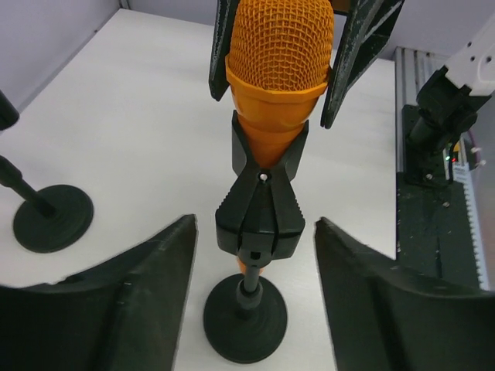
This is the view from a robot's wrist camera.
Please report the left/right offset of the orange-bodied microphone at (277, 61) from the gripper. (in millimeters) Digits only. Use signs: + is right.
9
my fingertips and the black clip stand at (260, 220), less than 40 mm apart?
yep
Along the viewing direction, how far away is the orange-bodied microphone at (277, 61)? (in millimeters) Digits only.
116
